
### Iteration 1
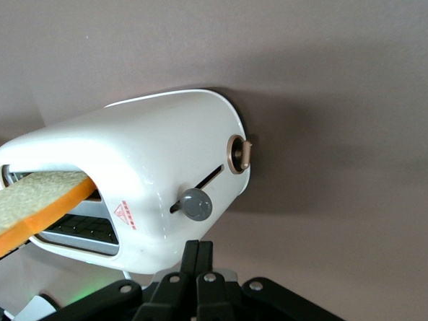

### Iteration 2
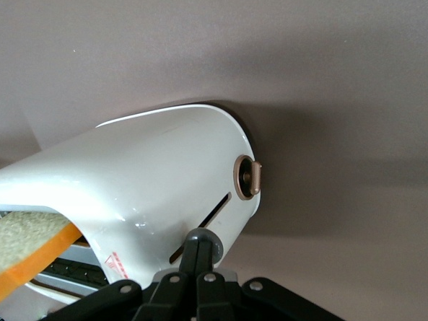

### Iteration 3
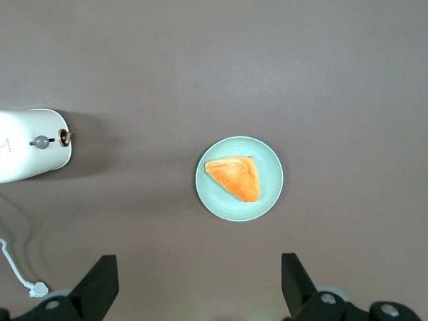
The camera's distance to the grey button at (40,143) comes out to 49.7 centimetres.
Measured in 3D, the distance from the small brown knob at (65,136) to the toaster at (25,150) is 11.7 centimetres.
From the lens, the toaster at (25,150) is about 48.7 centimetres away.
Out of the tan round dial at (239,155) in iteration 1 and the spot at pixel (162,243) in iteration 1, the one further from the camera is the tan round dial at (239,155) in iteration 1.
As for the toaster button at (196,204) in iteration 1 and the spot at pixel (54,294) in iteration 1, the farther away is the spot at pixel (54,294) in iteration 1.
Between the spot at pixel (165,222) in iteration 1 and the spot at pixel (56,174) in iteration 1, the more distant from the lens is the spot at pixel (56,174) in iteration 1.
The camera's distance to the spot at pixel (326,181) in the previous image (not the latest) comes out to 25.5 centimetres.
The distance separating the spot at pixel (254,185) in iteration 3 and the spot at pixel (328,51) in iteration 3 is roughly 34.3 centimetres.
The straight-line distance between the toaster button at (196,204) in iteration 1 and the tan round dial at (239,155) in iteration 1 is 9.9 centimetres.
